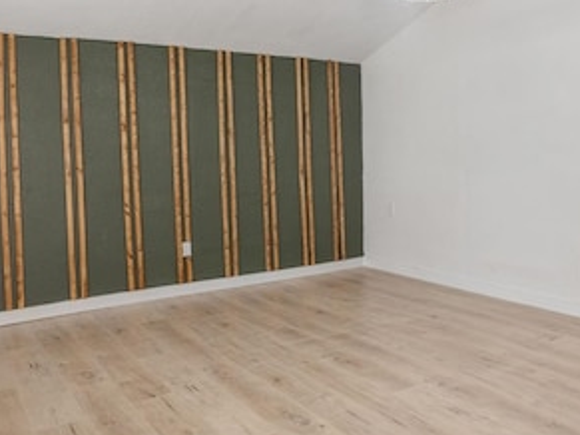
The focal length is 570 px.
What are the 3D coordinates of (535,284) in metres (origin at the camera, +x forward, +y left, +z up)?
(4.20, -1.89, -0.51)

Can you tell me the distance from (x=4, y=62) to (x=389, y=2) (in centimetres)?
308

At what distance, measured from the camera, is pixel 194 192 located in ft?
17.2

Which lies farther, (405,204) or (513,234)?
(405,204)

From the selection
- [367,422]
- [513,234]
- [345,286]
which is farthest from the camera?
[345,286]

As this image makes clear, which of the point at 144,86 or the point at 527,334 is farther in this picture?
the point at 144,86

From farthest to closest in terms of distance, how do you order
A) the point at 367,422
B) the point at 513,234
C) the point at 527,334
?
the point at 513,234 → the point at 527,334 → the point at 367,422

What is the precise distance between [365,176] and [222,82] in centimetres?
185

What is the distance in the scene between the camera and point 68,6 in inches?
167

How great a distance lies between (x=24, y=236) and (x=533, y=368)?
12.3 ft

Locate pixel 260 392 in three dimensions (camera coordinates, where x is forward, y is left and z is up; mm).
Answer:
(3010, 128, -877)

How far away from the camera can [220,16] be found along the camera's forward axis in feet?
15.4

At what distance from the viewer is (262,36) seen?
16.8ft

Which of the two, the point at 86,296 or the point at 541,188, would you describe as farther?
the point at 86,296

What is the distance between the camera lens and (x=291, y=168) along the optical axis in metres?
5.73

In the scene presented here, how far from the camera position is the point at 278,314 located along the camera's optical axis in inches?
176

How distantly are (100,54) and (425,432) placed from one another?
3.87 metres

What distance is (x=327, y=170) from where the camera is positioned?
5.96 metres

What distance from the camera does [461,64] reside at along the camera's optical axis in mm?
4708

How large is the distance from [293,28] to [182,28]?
37.8 inches

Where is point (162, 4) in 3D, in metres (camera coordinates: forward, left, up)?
(4.39, 0.94, 1.62)

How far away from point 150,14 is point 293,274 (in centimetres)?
271

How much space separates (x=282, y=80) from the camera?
5596 millimetres
